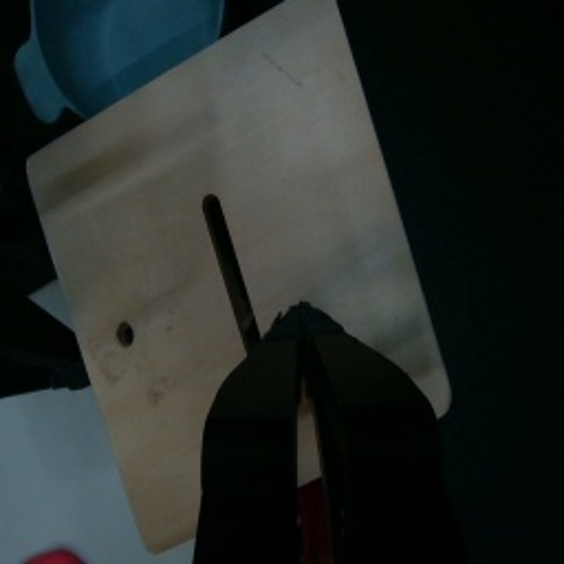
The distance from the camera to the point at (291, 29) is 12.6 cm.
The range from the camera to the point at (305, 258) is 12.9 cm.
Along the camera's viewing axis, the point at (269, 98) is 12.7 cm out.
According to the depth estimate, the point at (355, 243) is 12.8 cm from the camera.
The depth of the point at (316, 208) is 12.8 cm.
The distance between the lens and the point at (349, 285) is 12.8 cm.
